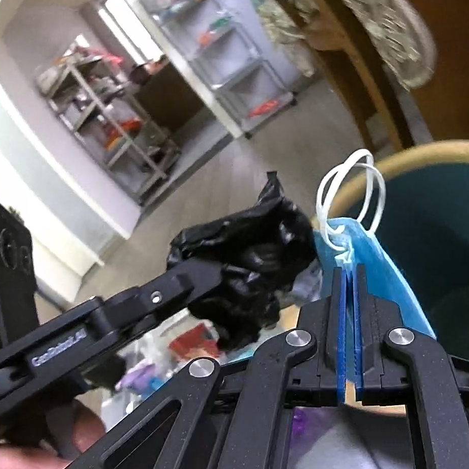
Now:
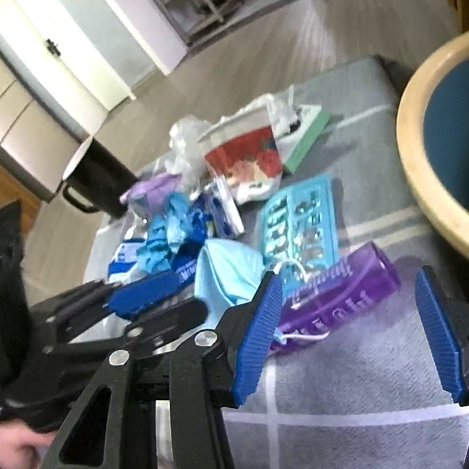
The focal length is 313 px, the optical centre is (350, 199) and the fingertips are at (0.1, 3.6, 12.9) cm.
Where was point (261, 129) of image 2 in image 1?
[198, 326]
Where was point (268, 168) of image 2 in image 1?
[211, 351]
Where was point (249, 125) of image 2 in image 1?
[189, 324]
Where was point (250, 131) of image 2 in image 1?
[191, 329]
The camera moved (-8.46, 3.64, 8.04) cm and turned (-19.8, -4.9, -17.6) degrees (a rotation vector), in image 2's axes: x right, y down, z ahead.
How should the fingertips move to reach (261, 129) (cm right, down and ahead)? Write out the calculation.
Same point in image 1: (198, 326)
Lens distortion: too large to triangulate
Depth ≈ 24.5 cm
Right of the camera ≈ -7.3 cm
Down from the camera ≈ -5.7 cm
From the fingertips = (right, down, depth) - fingertips = (-7.3, -5.7, 24.5) - (0.1, 3.6, 12.9) = (-7.4, -9.3, 11.6) cm
Would closing now pinch that exact spot? no
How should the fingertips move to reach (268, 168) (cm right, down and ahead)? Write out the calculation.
Same point in image 1: (211, 351)
Lens distortion: too large to triangulate
Depth ≈ 25.6 cm
Right of the camera ≈ -6.9 cm
Down from the camera ≈ -2.6 cm
From the fingertips = (right, down, depth) - fingertips = (-6.9, -2.6, 25.6) - (0.1, 3.6, 12.9) = (-7.0, -6.2, 12.7) cm
Would closing now pinch that exact spot? no
